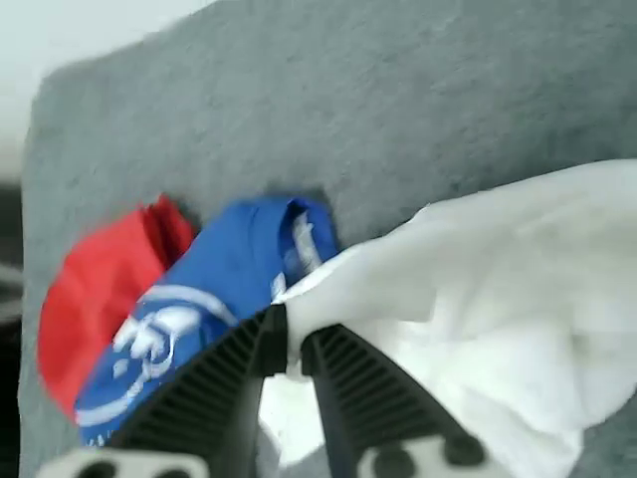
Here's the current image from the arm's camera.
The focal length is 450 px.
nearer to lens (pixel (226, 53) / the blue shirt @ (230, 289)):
the blue shirt @ (230, 289)
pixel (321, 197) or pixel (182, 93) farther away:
pixel (182, 93)
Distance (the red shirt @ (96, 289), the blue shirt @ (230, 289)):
116mm
